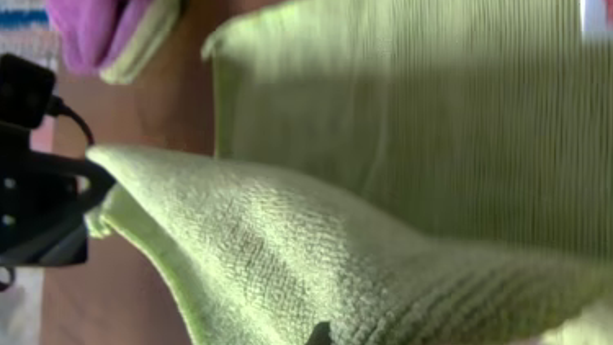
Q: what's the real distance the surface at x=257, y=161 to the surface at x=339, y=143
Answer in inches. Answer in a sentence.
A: The vector from the surface at x=257, y=161 to the surface at x=339, y=143 has a length of 3.2 inches.
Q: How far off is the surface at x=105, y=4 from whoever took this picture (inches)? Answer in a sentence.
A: The surface at x=105, y=4 sits 17.7 inches from the camera.
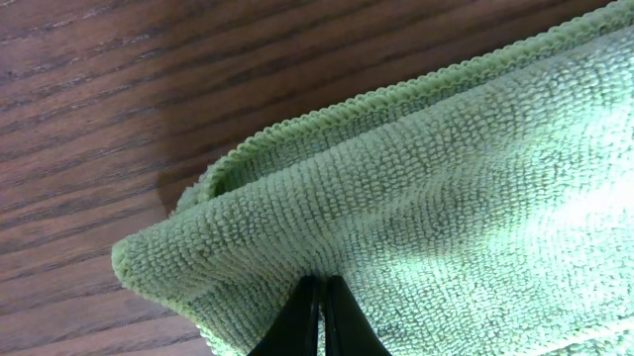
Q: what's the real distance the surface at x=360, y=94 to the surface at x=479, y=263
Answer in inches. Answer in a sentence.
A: The vector from the surface at x=360, y=94 to the surface at x=479, y=263 has a length of 2.1 inches.
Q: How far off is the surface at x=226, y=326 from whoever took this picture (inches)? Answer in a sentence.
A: The surface at x=226, y=326 sits 3.4 inches from the camera.
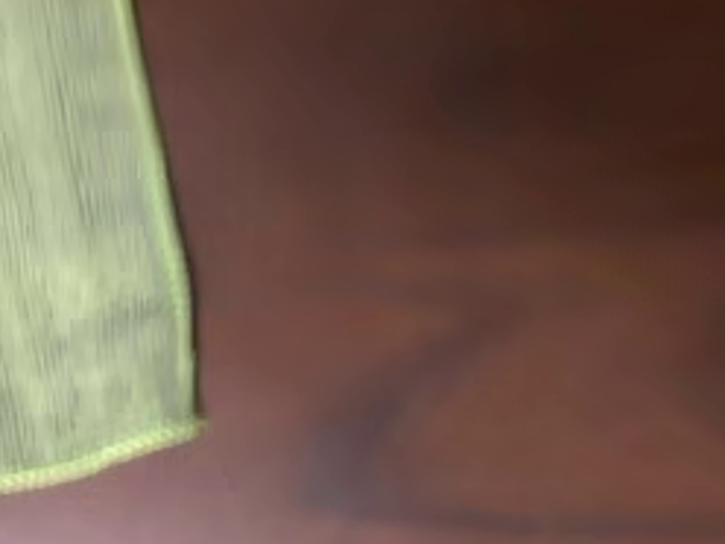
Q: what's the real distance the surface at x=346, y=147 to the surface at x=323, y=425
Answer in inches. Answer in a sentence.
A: The vector from the surface at x=346, y=147 to the surface at x=323, y=425 has a length of 2.6 inches.
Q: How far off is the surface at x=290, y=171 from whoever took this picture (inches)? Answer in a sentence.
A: The surface at x=290, y=171 sits 9.1 inches from the camera.
